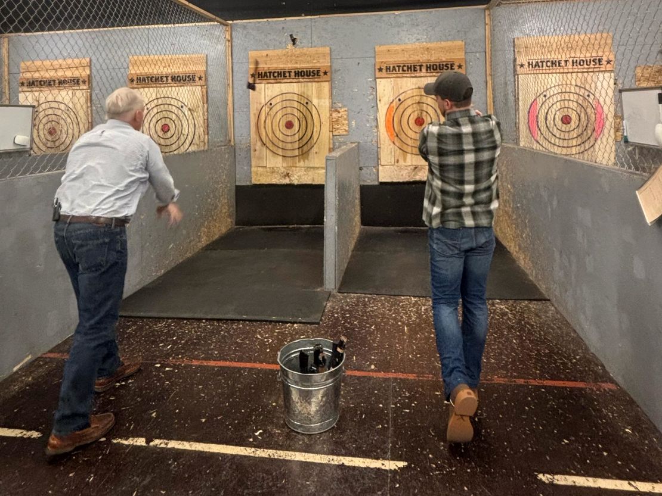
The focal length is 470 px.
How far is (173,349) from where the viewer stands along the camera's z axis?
262cm

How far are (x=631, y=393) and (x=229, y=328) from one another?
2.09m

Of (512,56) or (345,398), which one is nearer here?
(345,398)

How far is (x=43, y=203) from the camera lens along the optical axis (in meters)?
2.58

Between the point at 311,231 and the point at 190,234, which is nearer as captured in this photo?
the point at 190,234

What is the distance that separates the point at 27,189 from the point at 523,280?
330cm

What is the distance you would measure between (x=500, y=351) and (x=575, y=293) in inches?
23.2

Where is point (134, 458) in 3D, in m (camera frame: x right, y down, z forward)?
(-0.72, 0.77, 1.75)

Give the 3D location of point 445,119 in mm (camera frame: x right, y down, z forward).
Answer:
(436, -492, 1810)

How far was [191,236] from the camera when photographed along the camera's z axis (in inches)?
183

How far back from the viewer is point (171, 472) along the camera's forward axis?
5.47ft

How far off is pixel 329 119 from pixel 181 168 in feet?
6.95

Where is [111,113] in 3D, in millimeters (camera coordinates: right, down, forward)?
(-848, -520, 1830)

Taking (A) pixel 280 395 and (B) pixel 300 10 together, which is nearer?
(A) pixel 280 395

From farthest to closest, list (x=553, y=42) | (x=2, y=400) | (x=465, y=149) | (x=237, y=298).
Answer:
(x=553, y=42)
(x=237, y=298)
(x=2, y=400)
(x=465, y=149)

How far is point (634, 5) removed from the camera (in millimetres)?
5105

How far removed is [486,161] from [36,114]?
20.7 ft

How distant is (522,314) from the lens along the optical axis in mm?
2994

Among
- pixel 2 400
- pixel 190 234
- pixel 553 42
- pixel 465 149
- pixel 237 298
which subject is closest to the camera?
pixel 465 149

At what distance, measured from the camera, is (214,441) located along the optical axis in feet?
6.02

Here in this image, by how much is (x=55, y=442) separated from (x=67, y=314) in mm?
1215

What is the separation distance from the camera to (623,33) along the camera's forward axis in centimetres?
530

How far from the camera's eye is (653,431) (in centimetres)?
182
